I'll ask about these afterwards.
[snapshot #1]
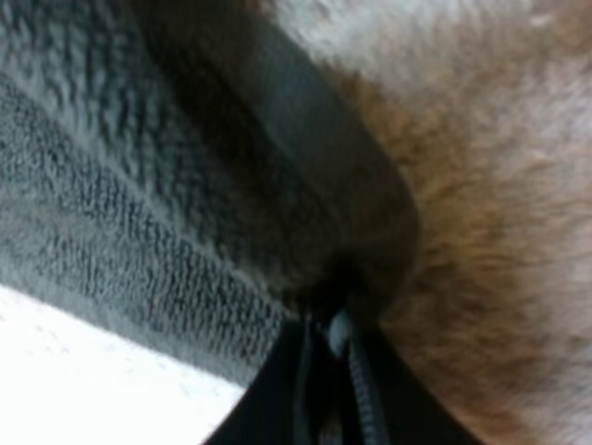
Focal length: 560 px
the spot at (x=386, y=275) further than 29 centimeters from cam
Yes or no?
No
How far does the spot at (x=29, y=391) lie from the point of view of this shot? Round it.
Somewhere near 18 centimeters.
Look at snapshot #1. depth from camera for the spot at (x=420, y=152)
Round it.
Its depth is about 10 centimeters.
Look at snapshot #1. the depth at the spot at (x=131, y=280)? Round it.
I'd estimate 15 centimeters.
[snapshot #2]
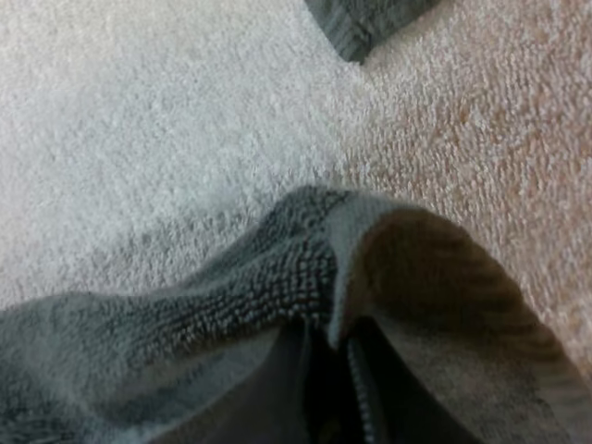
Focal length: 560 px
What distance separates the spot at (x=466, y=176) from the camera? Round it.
Depth: 20 centimeters.
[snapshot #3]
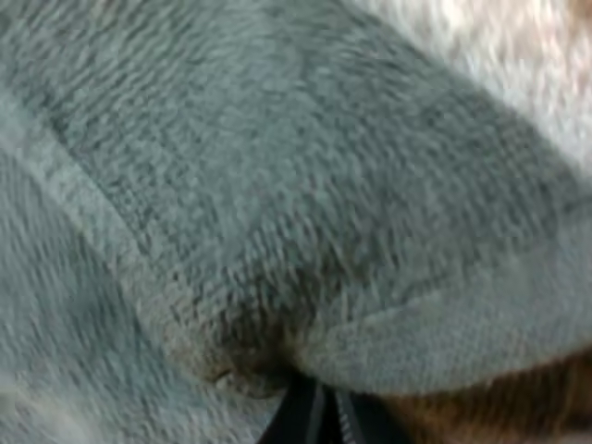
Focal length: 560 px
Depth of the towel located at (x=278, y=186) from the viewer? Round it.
11 centimeters.
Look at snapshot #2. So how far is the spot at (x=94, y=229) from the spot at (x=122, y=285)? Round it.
3 centimeters or so.
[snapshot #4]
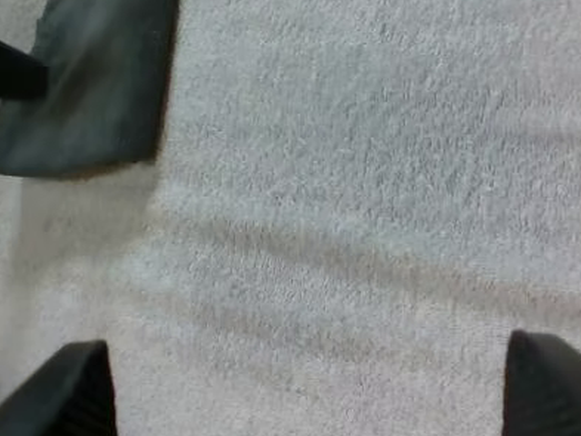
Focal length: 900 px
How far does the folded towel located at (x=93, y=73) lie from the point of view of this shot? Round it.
Roughly 57 centimeters from the viewpoint.
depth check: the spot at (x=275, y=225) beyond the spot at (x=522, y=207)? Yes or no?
Yes
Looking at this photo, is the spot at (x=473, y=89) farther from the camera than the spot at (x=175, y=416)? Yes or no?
No
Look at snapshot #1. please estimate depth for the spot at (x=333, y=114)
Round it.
The camera is 11 centimeters from the spot at (x=333, y=114).
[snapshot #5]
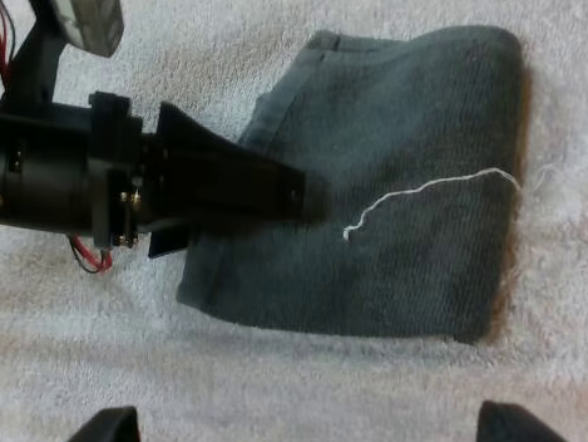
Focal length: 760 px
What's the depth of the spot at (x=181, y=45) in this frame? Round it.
Estimated at 48 centimeters.
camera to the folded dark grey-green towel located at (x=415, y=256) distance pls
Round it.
34 centimeters or so.
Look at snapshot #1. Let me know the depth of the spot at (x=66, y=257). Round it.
16 centimeters from the camera.
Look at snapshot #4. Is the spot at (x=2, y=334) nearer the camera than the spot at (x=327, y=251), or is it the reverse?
The spot at (x=327, y=251) is nearer.
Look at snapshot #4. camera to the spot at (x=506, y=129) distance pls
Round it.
The depth is 39 centimeters.
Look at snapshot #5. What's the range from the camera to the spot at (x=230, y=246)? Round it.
Depth: 40 centimeters.
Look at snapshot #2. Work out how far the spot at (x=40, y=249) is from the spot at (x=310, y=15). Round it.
Best guess: 19 centimeters.
